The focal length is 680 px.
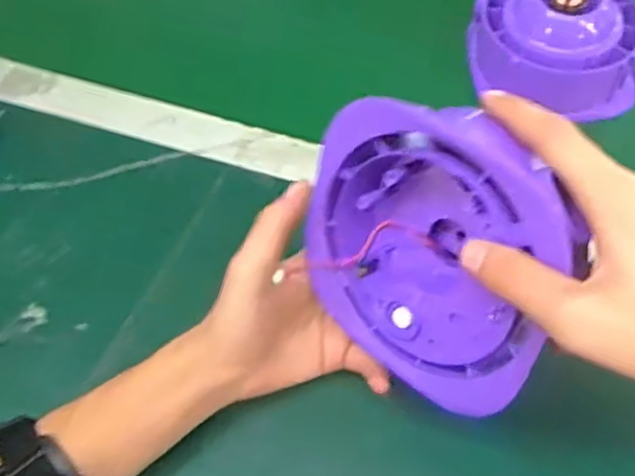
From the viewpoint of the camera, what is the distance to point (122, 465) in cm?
37.5

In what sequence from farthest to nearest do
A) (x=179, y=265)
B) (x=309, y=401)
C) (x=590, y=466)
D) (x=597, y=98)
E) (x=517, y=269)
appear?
(x=597, y=98) > (x=179, y=265) > (x=309, y=401) > (x=590, y=466) > (x=517, y=269)

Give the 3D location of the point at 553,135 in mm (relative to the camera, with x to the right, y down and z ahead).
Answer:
(100, -43, 280)

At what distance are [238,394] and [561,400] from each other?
184 millimetres

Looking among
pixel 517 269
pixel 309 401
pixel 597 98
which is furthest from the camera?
pixel 597 98

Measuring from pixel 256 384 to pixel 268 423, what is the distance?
0.025m

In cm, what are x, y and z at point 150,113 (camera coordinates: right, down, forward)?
(-13.5, -10.2, 56.7)

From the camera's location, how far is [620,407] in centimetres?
36.0

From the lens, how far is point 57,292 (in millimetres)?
476

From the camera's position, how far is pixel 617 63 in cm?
50.8

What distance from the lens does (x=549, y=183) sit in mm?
265

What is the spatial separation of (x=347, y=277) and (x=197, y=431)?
0.131 m

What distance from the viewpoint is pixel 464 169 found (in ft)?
0.955

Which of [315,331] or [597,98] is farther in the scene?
[597,98]

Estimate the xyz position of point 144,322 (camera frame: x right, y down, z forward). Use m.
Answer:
(-0.117, 0.058, 0.470)

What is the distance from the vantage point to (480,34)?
22.16 inches

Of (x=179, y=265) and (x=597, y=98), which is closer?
(x=179, y=265)

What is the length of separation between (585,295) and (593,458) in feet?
0.532

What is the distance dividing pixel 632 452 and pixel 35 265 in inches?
15.87

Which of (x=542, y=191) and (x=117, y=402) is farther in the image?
(x=117, y=402)

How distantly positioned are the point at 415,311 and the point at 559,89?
0.289 m

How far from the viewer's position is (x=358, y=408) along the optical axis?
0.390 m

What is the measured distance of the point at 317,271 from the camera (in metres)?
0.371
